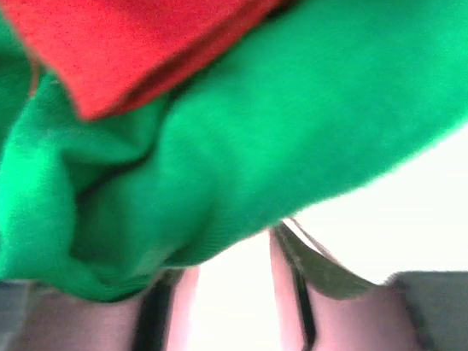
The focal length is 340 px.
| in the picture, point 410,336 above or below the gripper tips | below |
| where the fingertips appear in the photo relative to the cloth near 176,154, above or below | below |
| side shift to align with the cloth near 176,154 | left 13 millimetres |
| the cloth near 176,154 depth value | 82 millimetres |
